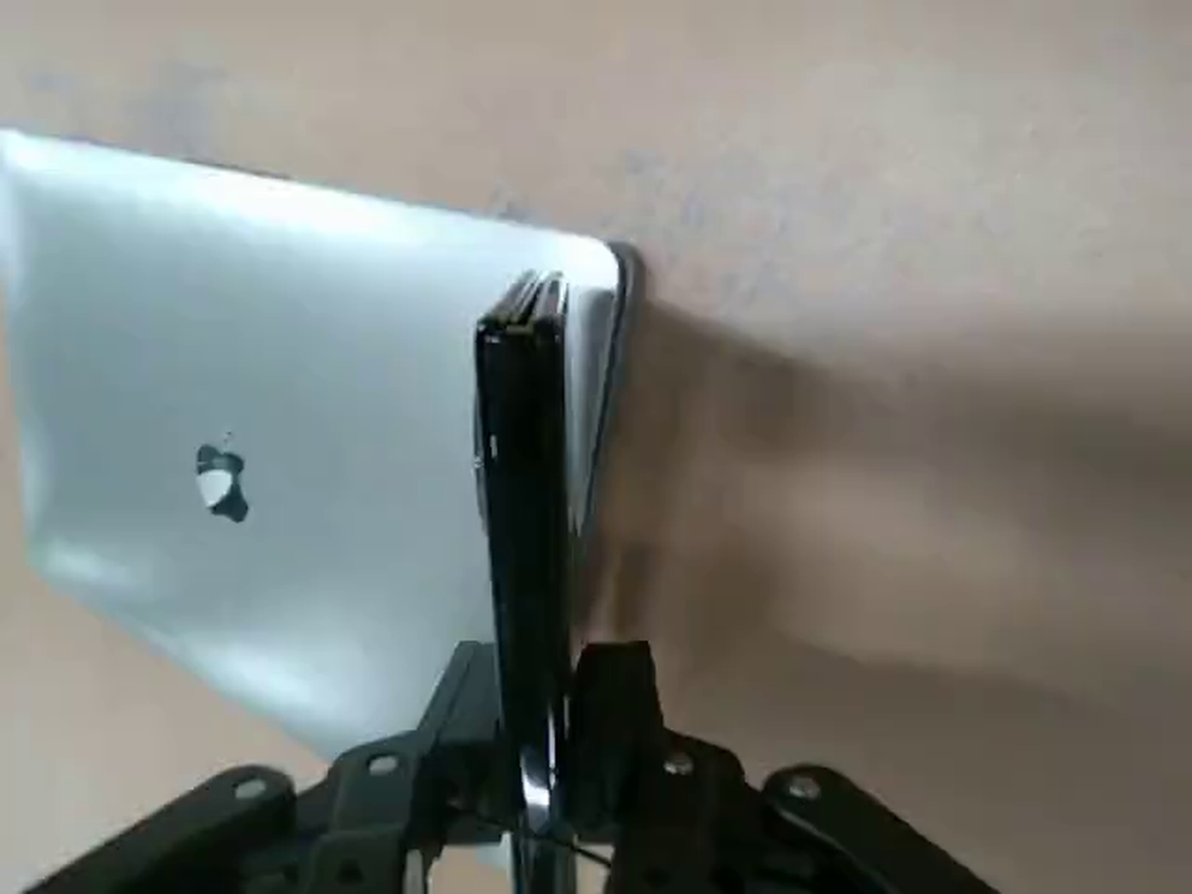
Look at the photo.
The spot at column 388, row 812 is 0.12 m above the work surface.
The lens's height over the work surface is 0.18 m.
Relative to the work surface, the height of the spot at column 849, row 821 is 0.09 m.
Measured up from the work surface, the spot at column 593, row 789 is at 0.09 m.
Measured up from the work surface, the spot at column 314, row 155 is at 0.00 m.
